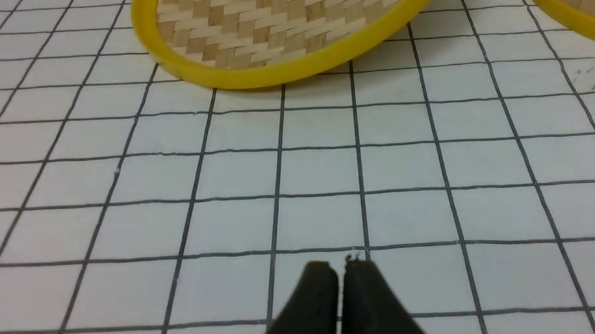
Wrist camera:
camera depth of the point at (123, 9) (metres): 0.435
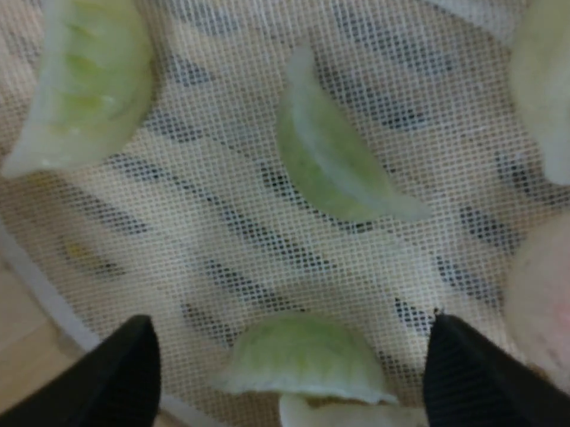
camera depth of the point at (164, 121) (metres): 0.132
